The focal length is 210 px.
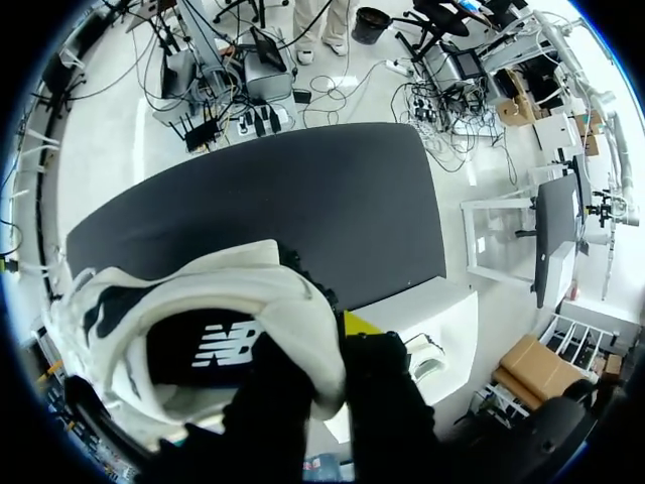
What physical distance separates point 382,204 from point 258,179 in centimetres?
26.3

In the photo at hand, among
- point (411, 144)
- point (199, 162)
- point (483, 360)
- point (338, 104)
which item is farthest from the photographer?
point (483, 360)

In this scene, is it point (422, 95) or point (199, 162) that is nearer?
point (199, 162)

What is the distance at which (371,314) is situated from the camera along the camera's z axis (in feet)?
1.312

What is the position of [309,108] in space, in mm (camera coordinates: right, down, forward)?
(-105, -788, 1124)

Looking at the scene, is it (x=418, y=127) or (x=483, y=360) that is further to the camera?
(x=483, y=360)

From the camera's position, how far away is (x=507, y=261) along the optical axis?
1.139 m

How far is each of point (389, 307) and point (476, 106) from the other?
1852mm

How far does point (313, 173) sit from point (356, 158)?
0.097m

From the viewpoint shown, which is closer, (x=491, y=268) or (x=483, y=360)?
(x=491, y=268)

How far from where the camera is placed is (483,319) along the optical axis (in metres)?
1.553

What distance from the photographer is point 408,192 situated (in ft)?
1.484

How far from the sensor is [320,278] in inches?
17.06

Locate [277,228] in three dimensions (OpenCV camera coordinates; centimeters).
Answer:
(-9.7, -1.8, 41.1)

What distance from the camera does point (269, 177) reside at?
1.314 feet

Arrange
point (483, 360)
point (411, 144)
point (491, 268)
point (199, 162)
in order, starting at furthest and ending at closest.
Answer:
point (483, 360)
point (491, 268)
point (411, 144)
point (199, 162)

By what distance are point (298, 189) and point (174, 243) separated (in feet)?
0.970

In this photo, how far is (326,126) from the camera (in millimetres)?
411

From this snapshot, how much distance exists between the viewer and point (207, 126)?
2.989 ft

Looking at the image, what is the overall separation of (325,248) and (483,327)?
2.135 metres

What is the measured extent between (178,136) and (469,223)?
202.0 centimetres

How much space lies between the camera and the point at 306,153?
409mm

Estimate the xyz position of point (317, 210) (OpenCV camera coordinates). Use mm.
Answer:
(-18, -55, 422)
